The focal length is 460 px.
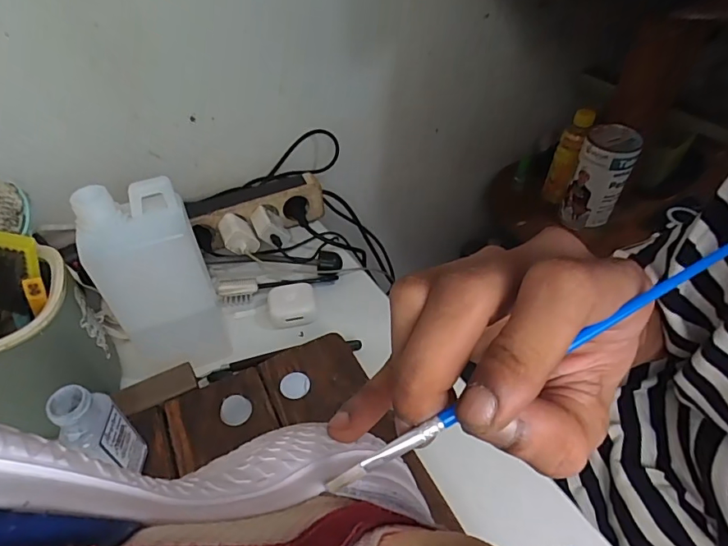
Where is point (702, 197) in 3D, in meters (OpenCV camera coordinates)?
(0.637, -0.141, 0.924)

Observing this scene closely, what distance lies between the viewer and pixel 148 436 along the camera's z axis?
0.38 meters

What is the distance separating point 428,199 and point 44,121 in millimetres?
786

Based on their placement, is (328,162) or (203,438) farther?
(328,162)

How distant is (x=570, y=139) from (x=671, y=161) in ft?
0.74

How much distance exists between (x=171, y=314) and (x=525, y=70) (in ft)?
2.86

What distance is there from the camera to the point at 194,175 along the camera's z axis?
2.223 ft

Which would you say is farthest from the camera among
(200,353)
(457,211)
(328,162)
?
(457,211)

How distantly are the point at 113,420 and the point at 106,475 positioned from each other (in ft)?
0.88

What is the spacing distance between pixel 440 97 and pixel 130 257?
72.9cm

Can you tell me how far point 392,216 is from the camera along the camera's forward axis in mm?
1115

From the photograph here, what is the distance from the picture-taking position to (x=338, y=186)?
3.396 feet

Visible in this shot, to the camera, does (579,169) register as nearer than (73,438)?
No

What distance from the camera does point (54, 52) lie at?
1.633 ft

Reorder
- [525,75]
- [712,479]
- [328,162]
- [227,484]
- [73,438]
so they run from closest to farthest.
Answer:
[227,484] < [73,438] < [712,479] < [328,162] < [525,75]

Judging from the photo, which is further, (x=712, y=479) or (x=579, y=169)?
(x=579, y=169)

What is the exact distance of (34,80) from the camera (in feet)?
1.65

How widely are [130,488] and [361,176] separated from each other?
968mm

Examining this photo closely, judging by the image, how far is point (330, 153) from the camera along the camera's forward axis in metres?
0.74

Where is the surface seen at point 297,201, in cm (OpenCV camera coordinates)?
(-9.1, -9.6, 62.0)

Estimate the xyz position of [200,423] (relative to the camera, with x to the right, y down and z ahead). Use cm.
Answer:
(-14.2, 13.1, 38.6)

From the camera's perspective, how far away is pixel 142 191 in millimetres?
360

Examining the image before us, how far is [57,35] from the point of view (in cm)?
49.5
